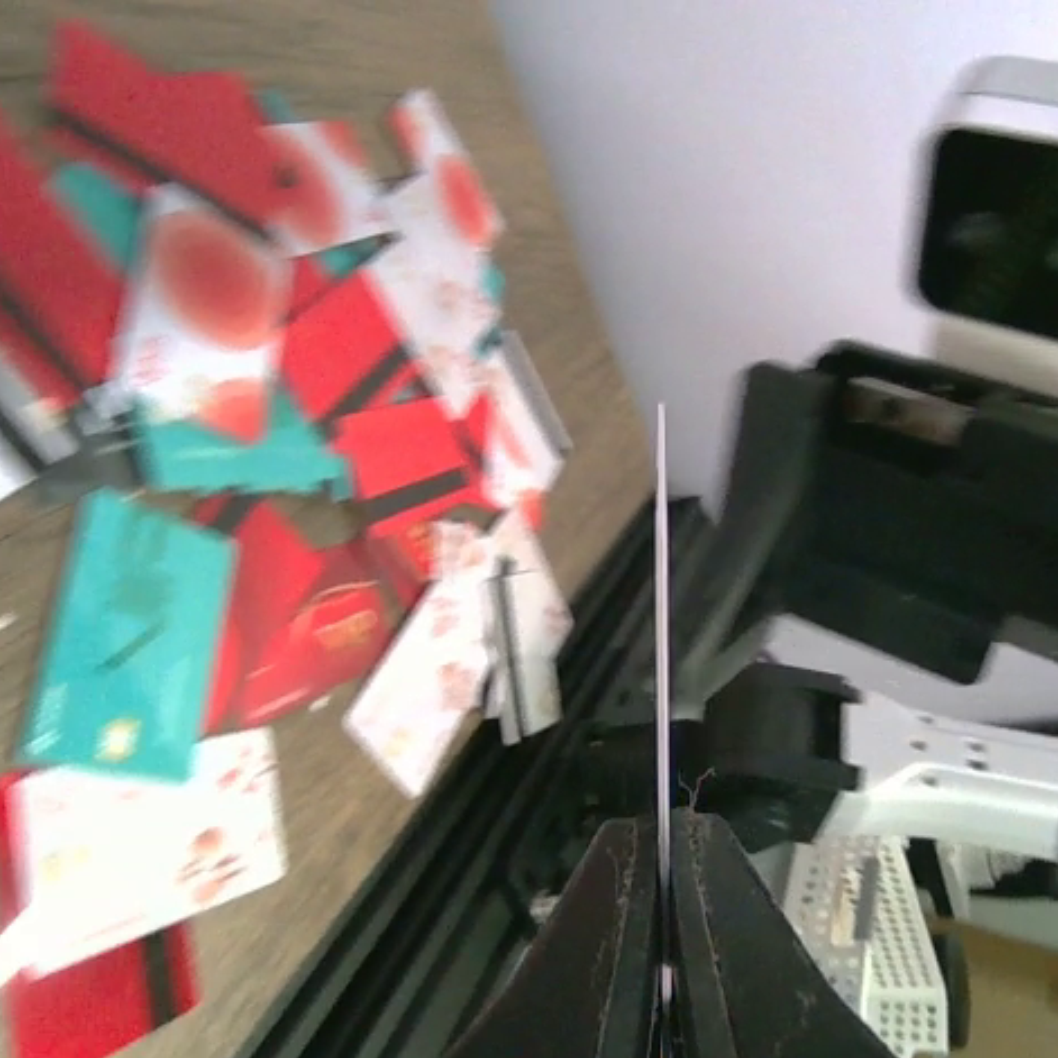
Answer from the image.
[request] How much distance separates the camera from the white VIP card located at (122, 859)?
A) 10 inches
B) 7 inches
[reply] A
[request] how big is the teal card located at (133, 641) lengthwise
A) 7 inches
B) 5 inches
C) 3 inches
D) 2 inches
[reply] C
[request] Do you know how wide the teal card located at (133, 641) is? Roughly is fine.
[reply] 2 inches
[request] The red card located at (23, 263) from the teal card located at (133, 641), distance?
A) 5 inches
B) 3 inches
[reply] A
